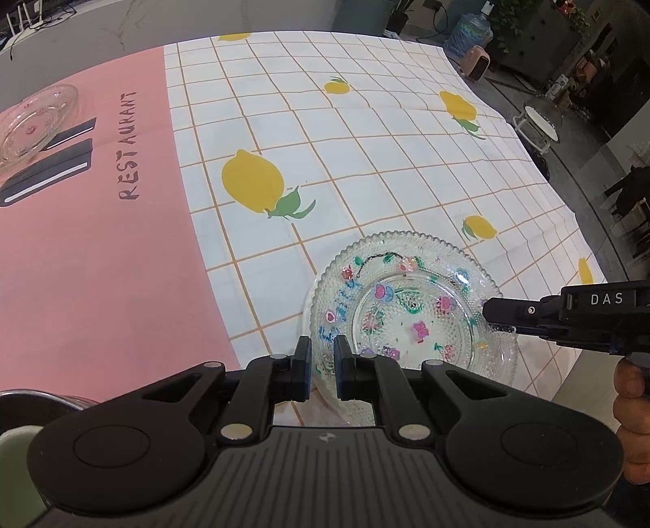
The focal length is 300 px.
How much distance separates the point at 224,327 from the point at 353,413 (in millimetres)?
95

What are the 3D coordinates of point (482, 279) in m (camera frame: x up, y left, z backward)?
(-0.005, -0.123, -0.218)

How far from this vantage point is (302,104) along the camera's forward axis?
0.291 m

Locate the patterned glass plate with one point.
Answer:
(410, 312)

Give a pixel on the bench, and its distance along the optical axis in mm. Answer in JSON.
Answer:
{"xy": [365, 134], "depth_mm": 295}

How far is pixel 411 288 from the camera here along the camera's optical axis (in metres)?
0.212

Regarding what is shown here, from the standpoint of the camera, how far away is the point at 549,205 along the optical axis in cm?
36.3

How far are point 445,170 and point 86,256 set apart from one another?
0.351m

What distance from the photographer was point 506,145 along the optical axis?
399 millimetres

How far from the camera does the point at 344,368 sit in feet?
0.353

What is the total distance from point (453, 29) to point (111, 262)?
2552mm

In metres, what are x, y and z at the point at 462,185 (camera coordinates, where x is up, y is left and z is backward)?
(0.097, -0.152, -0.306)

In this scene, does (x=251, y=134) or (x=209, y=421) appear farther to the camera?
(x=251, y=134)

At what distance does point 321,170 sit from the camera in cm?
25.6

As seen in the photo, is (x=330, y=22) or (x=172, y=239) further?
(x=330, y=22)

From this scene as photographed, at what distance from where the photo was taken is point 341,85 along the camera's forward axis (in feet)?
1.081

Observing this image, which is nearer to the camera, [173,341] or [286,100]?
[173,341]

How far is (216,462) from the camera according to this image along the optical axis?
49 millimetres

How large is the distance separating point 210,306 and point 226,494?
0.508 ft
